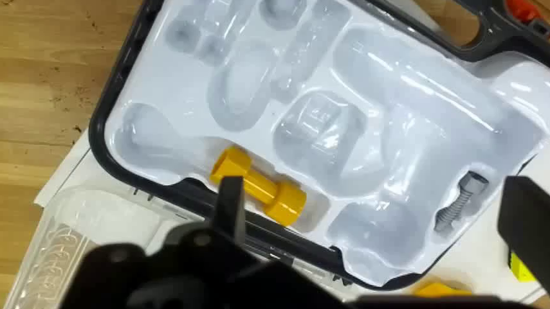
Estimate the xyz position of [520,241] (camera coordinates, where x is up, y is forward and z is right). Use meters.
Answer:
(-0.027, 0.146, 0.076)

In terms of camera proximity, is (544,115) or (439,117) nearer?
(544,115)

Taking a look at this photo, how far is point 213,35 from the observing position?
11.61 inches

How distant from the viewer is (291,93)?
0.305 metres

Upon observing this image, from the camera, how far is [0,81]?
463 millimetres

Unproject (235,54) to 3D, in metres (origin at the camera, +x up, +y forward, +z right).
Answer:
(0.064, 0.302, -0.026)

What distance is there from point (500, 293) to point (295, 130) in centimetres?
27.6

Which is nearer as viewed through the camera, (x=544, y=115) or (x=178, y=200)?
(x=544, y=115)

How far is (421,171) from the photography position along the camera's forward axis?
1.197 feet

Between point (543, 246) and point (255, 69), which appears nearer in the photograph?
point (543, 246)

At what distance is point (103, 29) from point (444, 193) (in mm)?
333

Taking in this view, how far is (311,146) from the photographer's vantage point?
1.162ft

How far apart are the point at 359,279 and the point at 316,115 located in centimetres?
14.2

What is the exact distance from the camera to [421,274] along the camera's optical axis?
1.275 ft

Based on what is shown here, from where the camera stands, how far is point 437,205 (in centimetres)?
34.9

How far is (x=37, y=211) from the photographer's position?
1.762ft

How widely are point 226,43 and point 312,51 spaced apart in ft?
0.180
